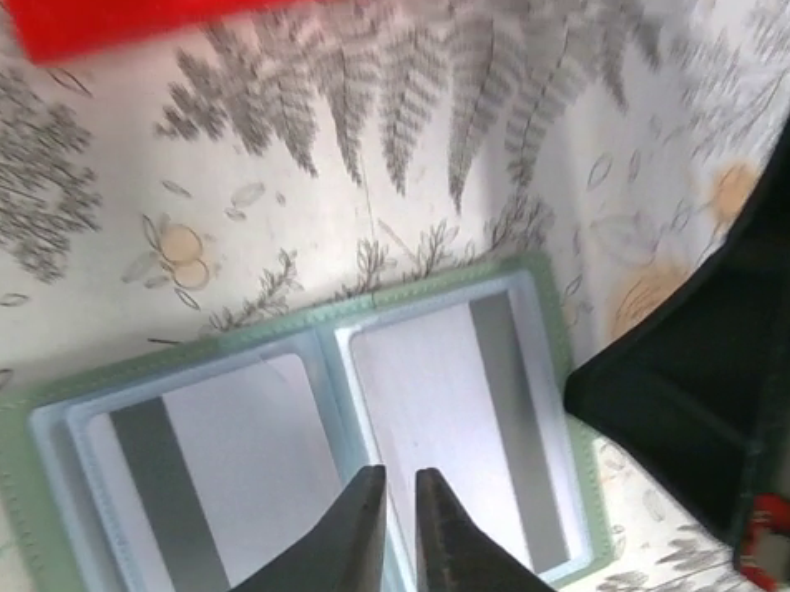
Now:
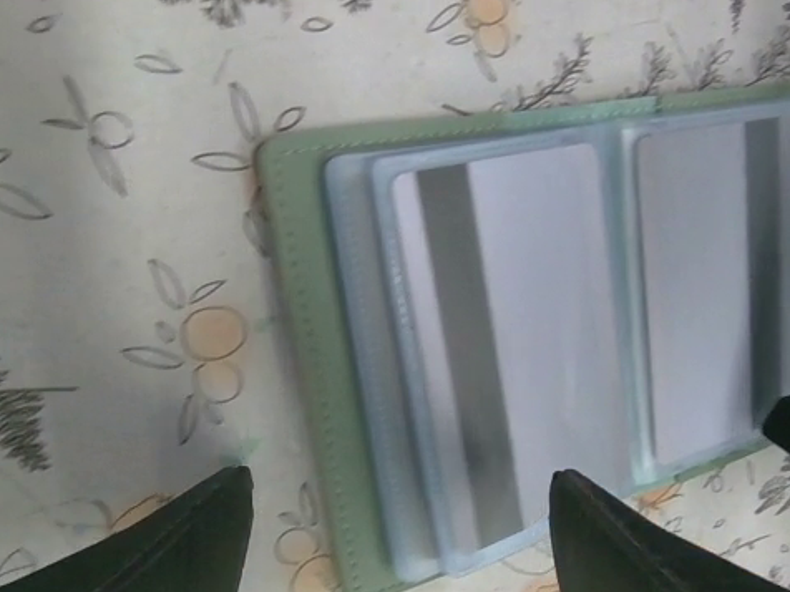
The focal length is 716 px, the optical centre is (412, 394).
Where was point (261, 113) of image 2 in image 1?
out of view
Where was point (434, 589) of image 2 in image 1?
out of view
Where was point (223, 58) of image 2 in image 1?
out of view
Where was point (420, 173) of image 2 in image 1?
[114, 412]
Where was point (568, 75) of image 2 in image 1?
[276, 288]
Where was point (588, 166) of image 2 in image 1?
[296, 372]
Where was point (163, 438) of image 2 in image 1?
out of view
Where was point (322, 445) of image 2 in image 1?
out of view
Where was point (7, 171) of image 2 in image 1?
out of view
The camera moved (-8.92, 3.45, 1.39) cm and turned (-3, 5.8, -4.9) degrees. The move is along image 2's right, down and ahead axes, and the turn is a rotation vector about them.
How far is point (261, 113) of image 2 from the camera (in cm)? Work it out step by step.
Same point in image 1: out of view, so can't triangulate
Depth by eye ≈ 14.1 cm
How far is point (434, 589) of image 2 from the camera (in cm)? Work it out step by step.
Same point in image 1: out of view, so can't triangulate
Depth by eye ≈ 17.8 cm
